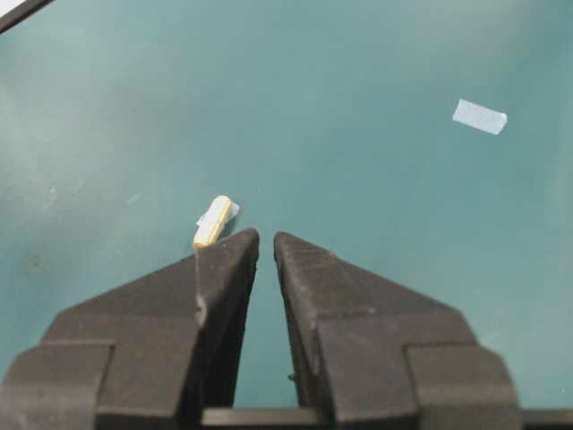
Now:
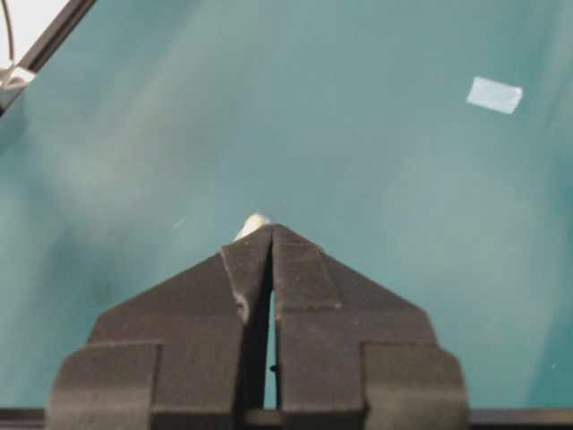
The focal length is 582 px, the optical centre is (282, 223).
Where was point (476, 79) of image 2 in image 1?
[462, 101]
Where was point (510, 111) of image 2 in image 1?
[496, 132]
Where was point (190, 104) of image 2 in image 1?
[161, 90]
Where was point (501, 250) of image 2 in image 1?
[496, 260]
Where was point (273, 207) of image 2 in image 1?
[244, 194]
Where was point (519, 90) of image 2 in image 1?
[505, 115]
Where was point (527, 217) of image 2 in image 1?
[522, 230]
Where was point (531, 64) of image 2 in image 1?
[514, 95]
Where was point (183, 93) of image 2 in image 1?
[155, 80]
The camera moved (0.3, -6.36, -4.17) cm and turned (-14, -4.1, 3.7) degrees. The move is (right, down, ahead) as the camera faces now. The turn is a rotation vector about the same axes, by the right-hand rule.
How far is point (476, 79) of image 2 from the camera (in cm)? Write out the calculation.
In image 1: (462, 101)
Lens distortion: small
Corrected for the turn = (462, 101) rotated by (14, 4.1, -3.7) degrees = (514, -79)
Parallax in y = -79 - 79 = -158 px
Pixels from centre = -79 - 223 = -302 px
Depth = (focal length * move down - pixels from centre * move ahead) / parallax = (582 * (-6.36) - (-302) * (-4.17)) / (-158) = (-3701.52 - 1259.34) / (-158) = -4960.86 / (-158) = 31.4 cm
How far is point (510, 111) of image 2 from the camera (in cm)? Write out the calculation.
In image 1: (496, 132)
Lens distortion: small
Corrected for the turn = (496, 132) rotated by (14, 4.1, -3.7) degrees = (552, -45)
Parallax in y = -45 - 111 = -156 px
Pixels from centre = -45 - 223 = -268 px
Depth = (focal length * move down - pixels from centre * move ahead) / parallax = (582 * (-6.36) - (-268) * (-4.17)) / (-156) = (-3701.52 - 1117.56) / (-156) = -4819.08 / (-156) = 30.9 cm
